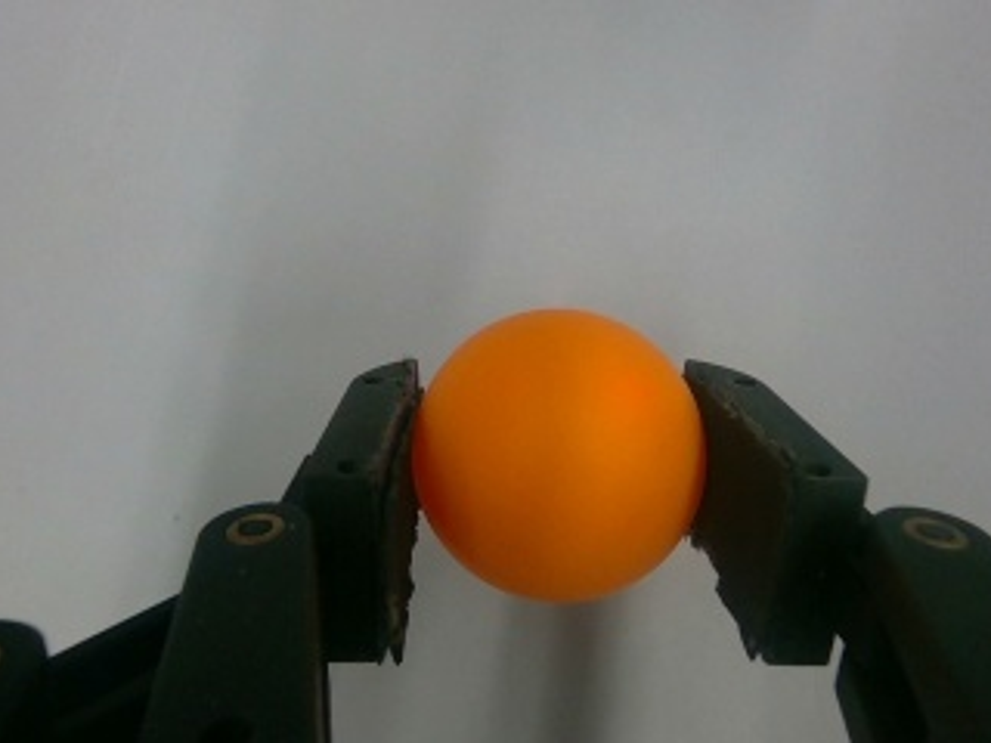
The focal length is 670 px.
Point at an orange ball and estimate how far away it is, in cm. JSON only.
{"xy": [558, 456], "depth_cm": 7.2}
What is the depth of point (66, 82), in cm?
18.8
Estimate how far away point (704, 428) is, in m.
0.083
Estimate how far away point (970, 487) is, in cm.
13.7
